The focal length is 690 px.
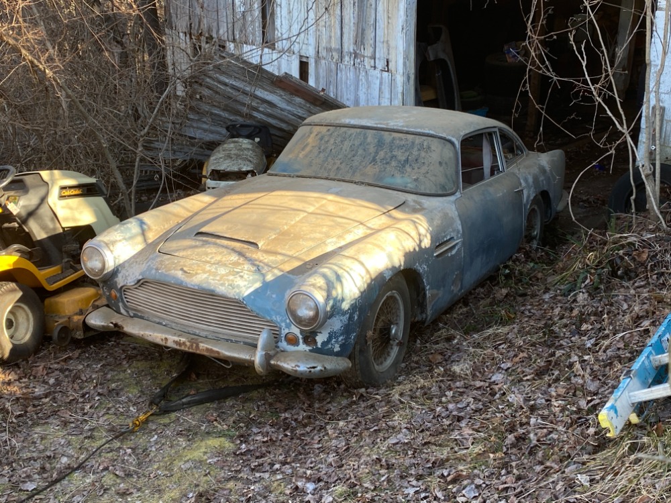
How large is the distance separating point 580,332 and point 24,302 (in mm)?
3929

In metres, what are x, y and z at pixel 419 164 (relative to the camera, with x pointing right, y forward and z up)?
(0.66, 5.43, 0.68)

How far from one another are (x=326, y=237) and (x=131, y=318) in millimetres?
1402

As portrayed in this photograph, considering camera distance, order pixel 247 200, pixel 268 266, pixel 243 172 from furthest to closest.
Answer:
pixel 243 172
pixel 247 200
pixel 268 266

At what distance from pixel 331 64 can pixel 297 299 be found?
246 inches

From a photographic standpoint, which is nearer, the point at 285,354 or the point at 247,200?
the point at 285,354

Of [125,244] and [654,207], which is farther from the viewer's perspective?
[654,207]

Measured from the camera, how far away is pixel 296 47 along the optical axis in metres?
10.2

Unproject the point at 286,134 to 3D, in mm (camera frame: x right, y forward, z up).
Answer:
(-670, 9516, 1613)

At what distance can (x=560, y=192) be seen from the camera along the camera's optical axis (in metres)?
7.24

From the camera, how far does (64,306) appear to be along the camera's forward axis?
5.15 m

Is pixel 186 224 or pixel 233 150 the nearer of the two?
pixel 186 224

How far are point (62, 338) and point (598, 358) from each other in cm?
375

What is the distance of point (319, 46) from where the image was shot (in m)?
9.70

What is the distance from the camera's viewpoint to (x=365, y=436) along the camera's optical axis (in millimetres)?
4105

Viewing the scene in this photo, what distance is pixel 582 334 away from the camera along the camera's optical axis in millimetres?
4832

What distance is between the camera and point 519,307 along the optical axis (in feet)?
18.7

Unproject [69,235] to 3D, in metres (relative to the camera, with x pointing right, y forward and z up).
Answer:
(-2.12, 5.51, 0.13)

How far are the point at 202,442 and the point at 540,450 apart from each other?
1.96 metres

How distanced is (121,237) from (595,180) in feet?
23.4

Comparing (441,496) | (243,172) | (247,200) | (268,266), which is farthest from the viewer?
(243,172)

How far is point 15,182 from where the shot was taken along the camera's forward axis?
5.39 metres

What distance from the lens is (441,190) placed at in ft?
17.4
